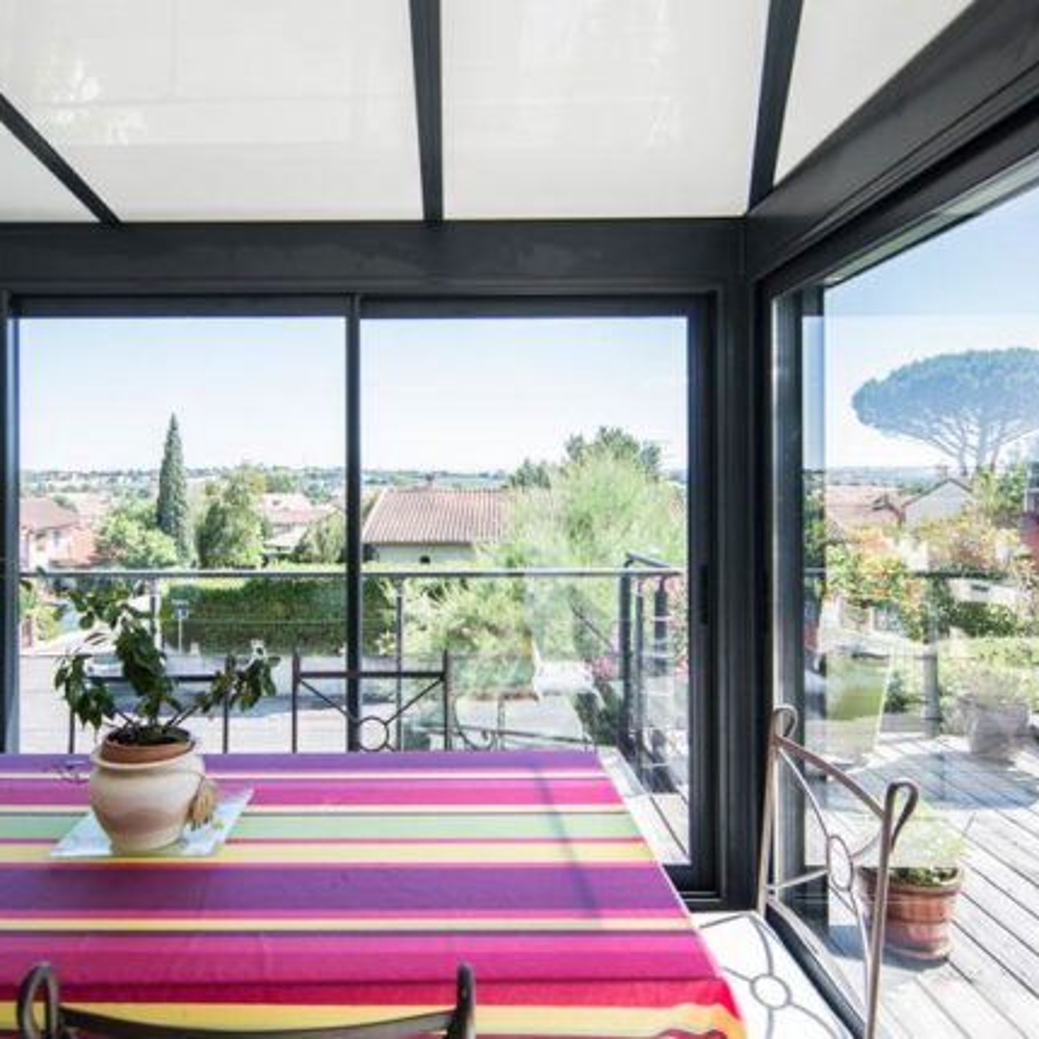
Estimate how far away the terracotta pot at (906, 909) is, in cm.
220.9
